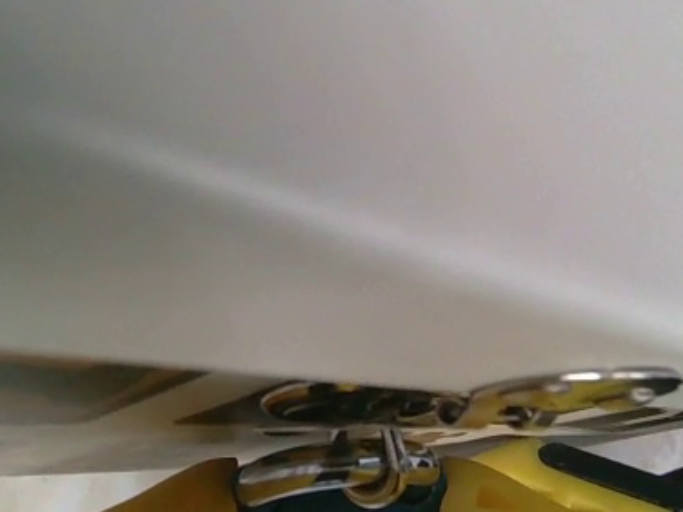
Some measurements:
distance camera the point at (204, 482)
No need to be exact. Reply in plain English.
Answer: Roughly 3 inches from the viewpoint.
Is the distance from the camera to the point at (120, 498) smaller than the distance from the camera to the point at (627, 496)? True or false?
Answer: false
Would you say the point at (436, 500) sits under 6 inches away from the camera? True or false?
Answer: true
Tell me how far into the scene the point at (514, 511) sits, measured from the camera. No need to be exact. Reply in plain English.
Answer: 3 inches, roughly.
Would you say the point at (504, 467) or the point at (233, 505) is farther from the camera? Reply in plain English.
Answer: the point at (504, 467)
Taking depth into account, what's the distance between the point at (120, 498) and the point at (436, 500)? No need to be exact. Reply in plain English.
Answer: Looks like 4 inches.
